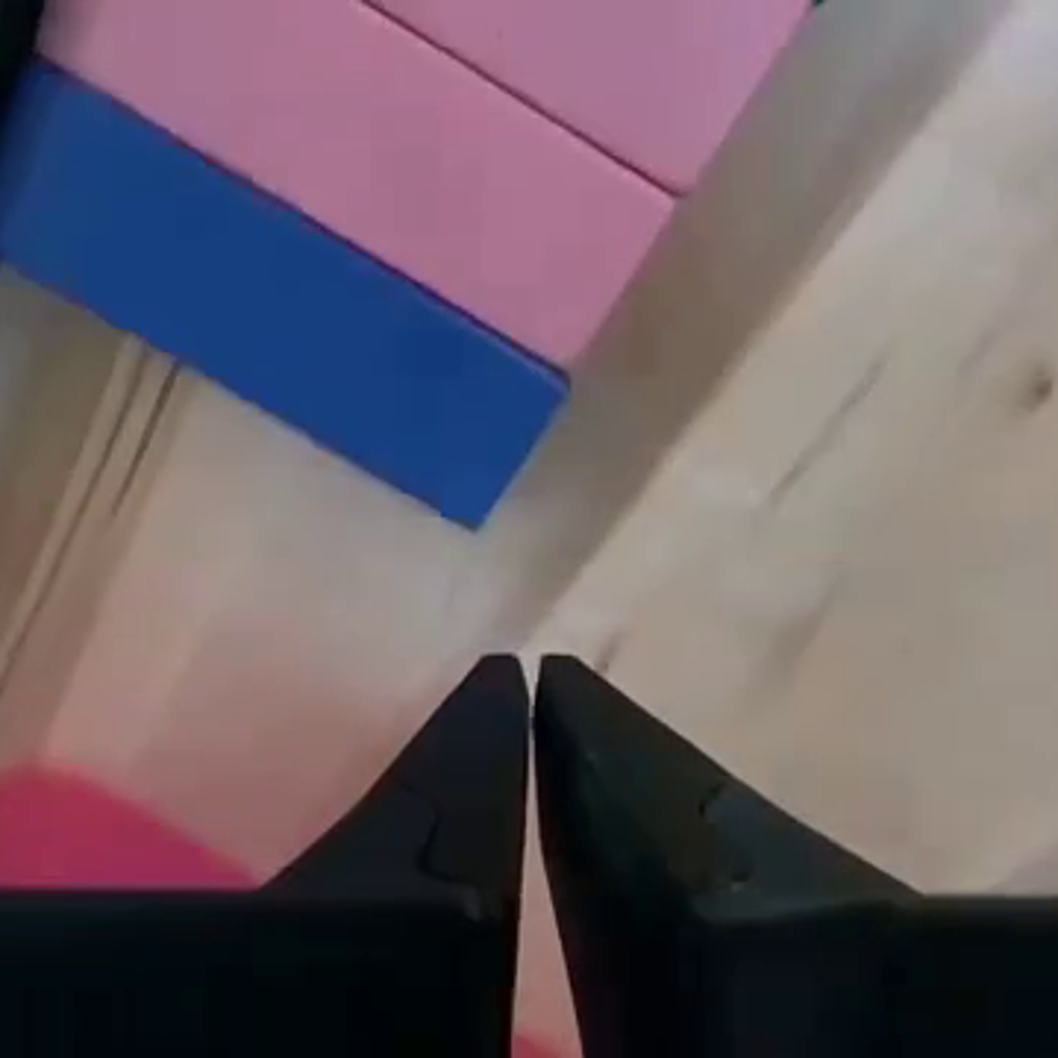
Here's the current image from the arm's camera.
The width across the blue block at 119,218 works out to 2 cm.
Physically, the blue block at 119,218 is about 7 cm in length.
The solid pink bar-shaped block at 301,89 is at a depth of 11 cm.
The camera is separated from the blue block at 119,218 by 11 cm.
